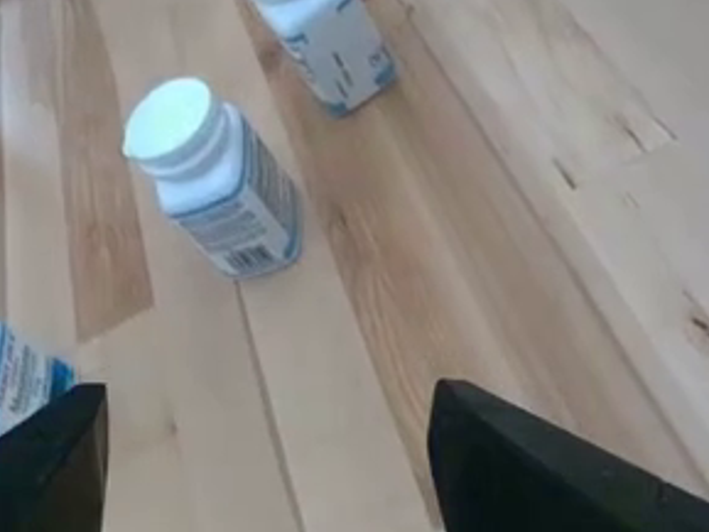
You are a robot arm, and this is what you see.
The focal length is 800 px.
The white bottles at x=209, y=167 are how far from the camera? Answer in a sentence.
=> The white bottles at x=209, y=167 sit about 30.7 centimetres away.
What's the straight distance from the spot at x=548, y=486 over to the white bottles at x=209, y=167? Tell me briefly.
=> Somewhere around 24.6 centimetres.
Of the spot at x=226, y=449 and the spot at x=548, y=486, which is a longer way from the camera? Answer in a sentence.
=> The spot at x=226, y=449 is more distant.
